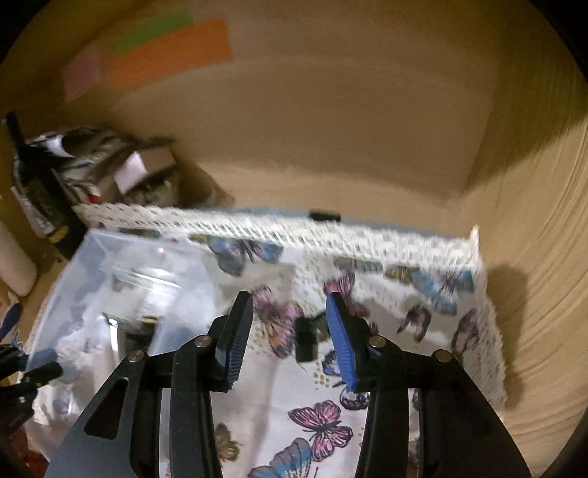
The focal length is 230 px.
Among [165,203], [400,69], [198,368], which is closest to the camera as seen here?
[198,368]

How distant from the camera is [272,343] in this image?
192 mm

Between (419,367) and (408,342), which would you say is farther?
(408,342)

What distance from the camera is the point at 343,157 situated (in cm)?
26.6

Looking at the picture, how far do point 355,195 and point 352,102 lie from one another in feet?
0.426

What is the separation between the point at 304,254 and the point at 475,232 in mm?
198

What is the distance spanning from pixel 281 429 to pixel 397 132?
0.323 metres

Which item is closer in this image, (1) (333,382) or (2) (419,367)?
(2) (419,367)

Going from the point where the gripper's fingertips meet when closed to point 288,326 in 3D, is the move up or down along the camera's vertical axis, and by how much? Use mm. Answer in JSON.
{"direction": "down", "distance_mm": 40}

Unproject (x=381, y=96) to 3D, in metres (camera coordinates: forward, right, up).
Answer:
(0.197, 0.103, 0.163)

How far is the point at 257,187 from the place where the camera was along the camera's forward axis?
327mm

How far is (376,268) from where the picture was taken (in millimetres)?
237

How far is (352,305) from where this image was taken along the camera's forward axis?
21.3cm

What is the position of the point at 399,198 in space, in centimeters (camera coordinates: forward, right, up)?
(28.7, 15.5, 6.5)

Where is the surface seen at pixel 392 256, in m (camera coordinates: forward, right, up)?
(0.238, 0.118, -0.013)

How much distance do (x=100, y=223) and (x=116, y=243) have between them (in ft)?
0.419

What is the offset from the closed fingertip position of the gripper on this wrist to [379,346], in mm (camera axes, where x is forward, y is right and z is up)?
(-52, 35, -4)

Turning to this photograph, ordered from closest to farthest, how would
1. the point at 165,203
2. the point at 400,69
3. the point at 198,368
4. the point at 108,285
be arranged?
the point at 198,368 < the point at 400,69 < the point at 108,285 < the point at 165,203

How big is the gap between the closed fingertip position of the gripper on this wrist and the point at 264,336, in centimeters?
8.5

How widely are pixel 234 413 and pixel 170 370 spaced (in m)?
0.131

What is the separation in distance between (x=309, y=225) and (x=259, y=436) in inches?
8.61

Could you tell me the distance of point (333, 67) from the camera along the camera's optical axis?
0.608 feet

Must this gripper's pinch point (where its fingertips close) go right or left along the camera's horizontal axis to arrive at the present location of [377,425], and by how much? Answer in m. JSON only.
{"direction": "right", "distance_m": 0.023}

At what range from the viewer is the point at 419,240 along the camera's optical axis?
23.3 cm

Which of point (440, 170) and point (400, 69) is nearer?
point (400, 69)

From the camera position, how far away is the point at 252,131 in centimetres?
26.3

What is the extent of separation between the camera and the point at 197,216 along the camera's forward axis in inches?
10.46
